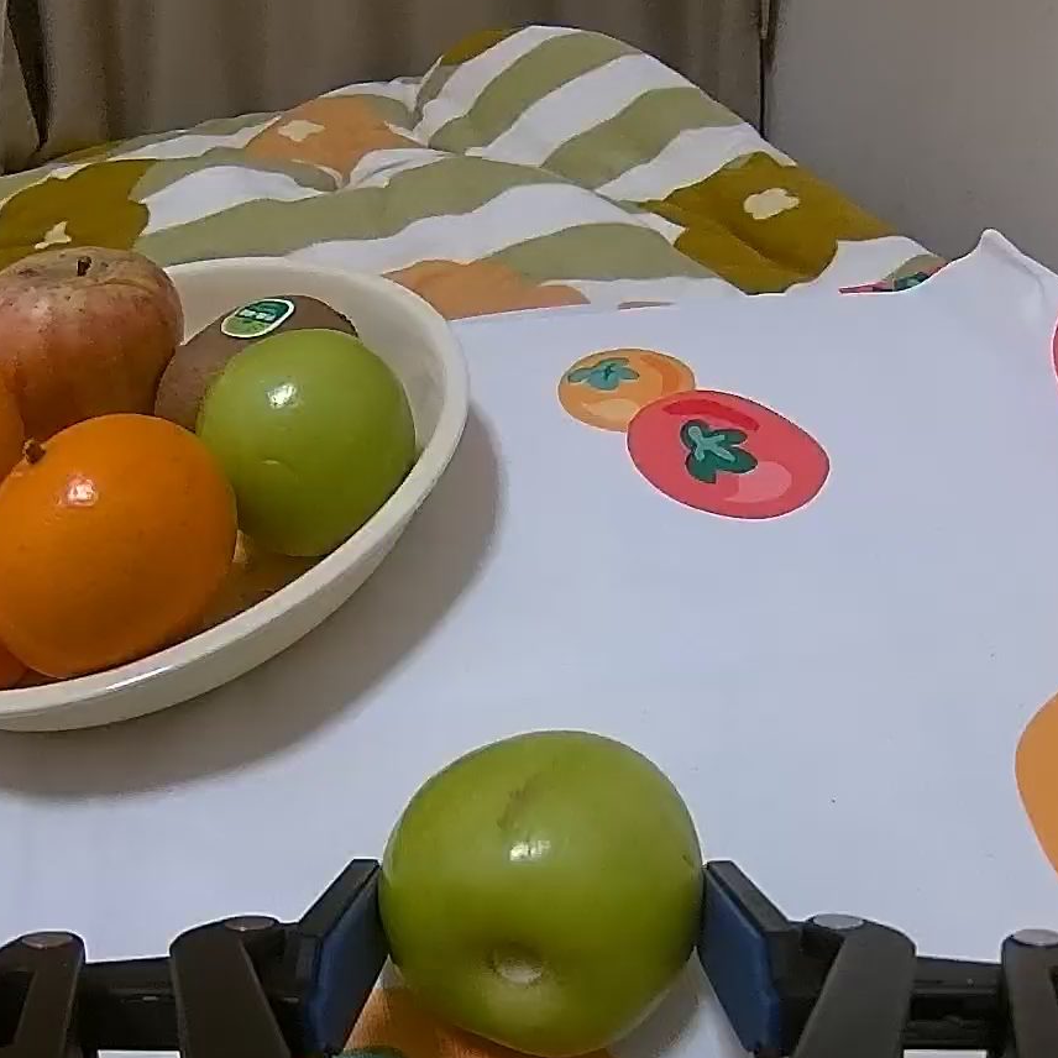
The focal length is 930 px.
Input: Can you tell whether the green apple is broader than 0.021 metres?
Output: yes
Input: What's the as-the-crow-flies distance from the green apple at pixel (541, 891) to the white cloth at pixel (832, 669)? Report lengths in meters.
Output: 0.123 metres
